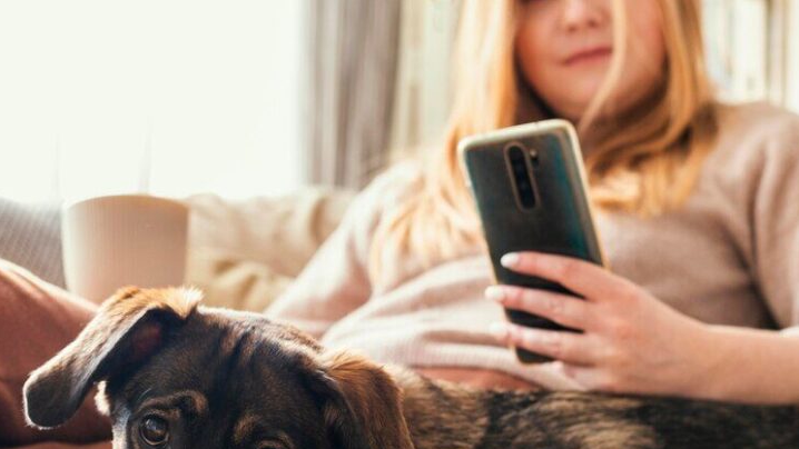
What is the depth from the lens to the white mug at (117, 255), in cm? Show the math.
Edge pixels: (62, 248), (187, 248)
Actual size parallel to the image plane ≈ 9.2 cm
Size in pixels = 187 - 62 = 125 px
Focal length ≈ 1550 px
Depth = focal length · actual size / size in pixels = 1550 · 9.2 / 125 = 114.1 cm
